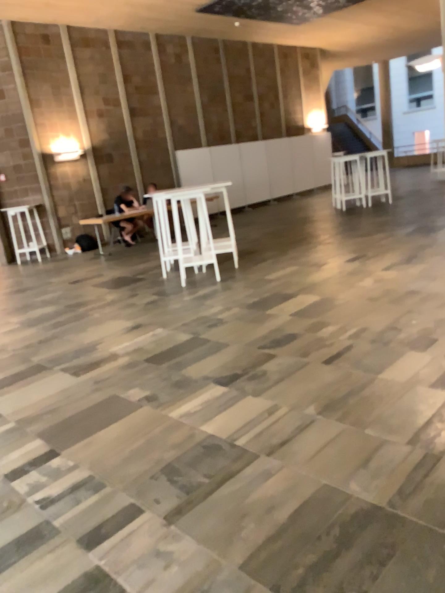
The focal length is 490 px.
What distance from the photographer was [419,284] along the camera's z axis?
4.71m

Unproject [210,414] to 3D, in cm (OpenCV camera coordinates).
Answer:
(-6, 75, 293)

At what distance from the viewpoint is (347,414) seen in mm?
2717

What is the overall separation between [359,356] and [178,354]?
141 cm

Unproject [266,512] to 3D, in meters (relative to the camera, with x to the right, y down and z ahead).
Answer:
(0.19, 0.93, 2.06)

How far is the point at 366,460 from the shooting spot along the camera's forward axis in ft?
7.54

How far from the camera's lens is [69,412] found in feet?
10.6

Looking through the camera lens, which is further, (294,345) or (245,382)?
(294,345)

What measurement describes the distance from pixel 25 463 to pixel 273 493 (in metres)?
1.42

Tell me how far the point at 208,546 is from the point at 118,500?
1.84ft

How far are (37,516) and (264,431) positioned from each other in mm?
1191

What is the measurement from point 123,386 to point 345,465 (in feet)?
5.80

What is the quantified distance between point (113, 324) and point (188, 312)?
75 cm

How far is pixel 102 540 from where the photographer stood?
205cm

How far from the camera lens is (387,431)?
250 cm

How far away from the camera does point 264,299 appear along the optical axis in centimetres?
499

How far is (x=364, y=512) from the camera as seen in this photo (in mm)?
1988

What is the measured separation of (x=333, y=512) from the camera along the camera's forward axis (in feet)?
6.60

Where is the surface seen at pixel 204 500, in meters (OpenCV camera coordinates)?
(-0.08, 0.94, 2.19)
